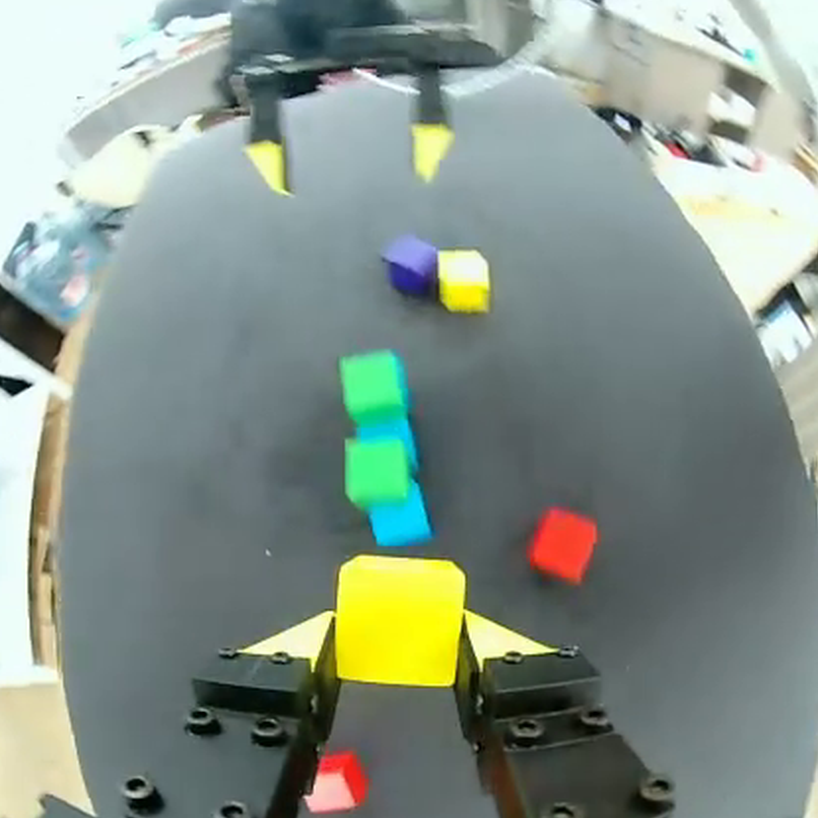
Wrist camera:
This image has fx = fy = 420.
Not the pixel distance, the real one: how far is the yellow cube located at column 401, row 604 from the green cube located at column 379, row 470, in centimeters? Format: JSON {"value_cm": 11.9}
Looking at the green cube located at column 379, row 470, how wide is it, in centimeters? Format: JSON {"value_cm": 3.3}
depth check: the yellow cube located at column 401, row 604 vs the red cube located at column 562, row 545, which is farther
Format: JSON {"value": "red cube"}
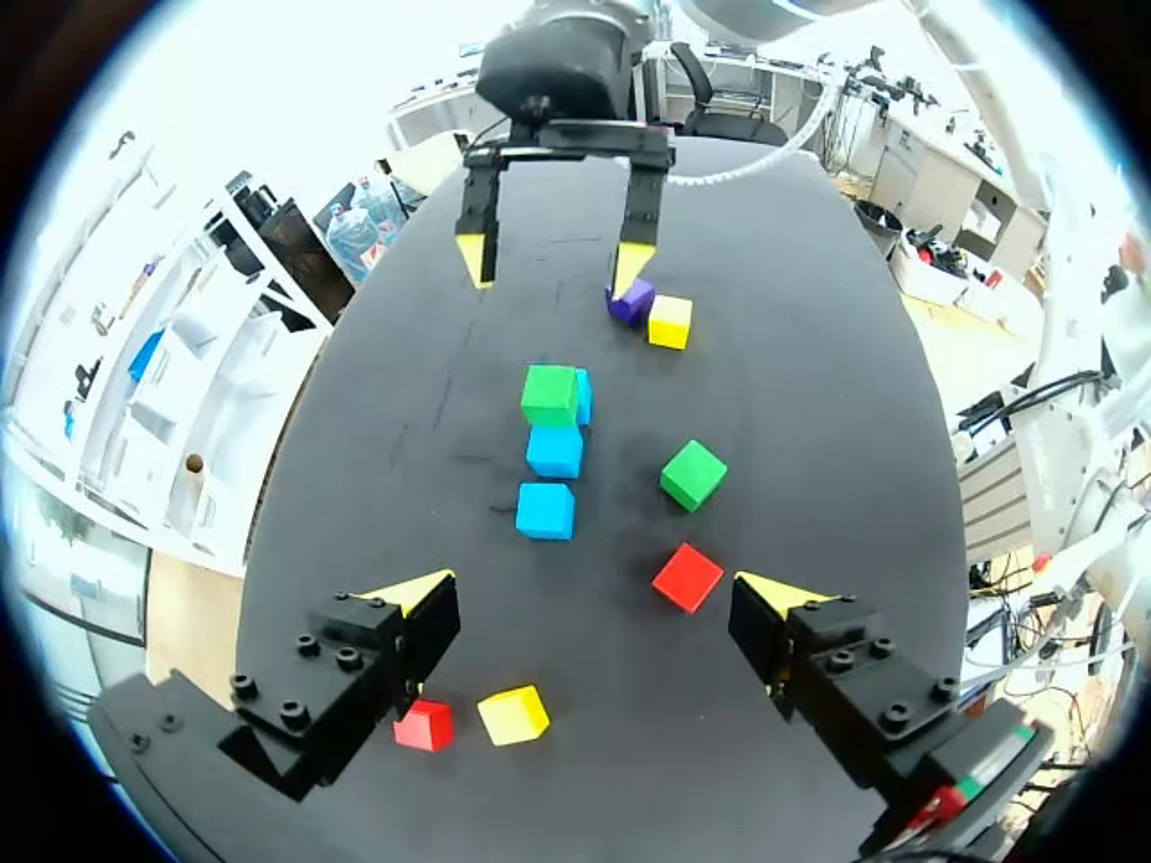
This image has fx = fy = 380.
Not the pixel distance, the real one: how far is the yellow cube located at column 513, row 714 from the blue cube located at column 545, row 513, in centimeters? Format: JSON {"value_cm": 12.8}
